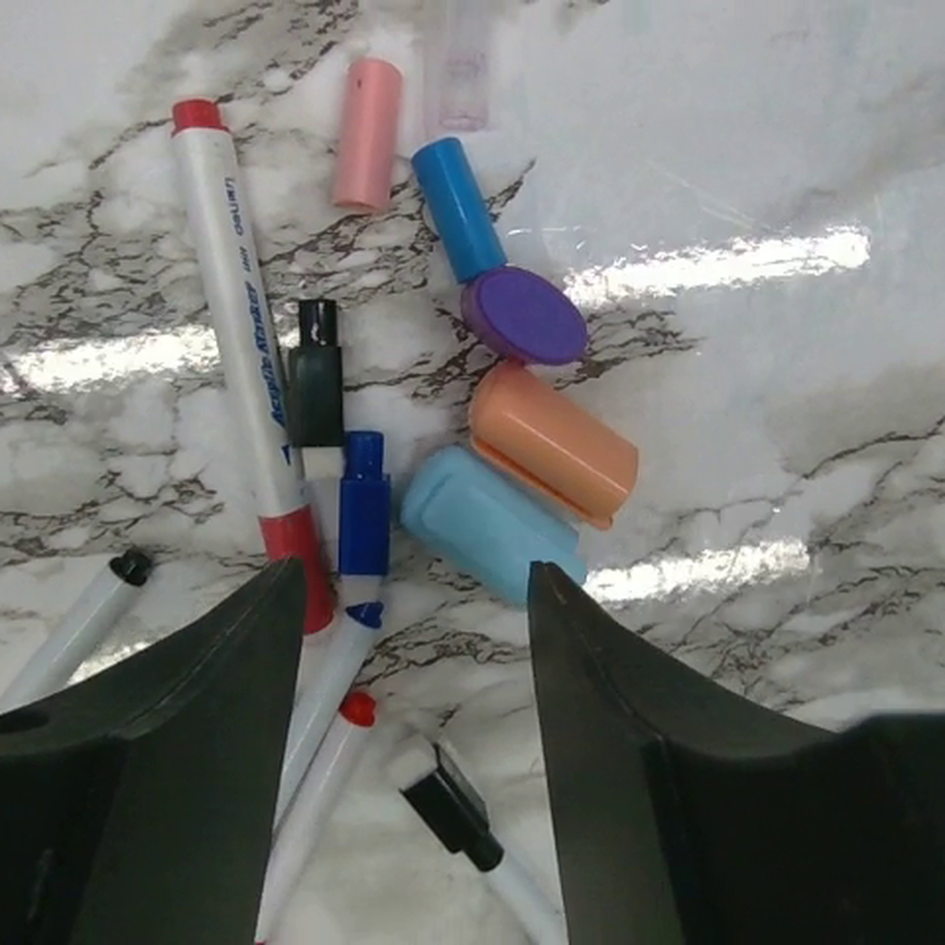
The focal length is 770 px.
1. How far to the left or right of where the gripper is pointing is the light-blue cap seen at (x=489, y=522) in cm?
right by 1.5 cm
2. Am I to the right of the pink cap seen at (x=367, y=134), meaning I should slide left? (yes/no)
yes
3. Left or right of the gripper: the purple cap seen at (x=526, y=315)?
right
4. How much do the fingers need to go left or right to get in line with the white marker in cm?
left by 3.9 cm
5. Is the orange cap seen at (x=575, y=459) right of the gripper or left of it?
right
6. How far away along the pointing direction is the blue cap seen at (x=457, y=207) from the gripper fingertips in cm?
7.4 cm
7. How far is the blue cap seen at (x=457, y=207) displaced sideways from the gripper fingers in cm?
right by 0.8 cm
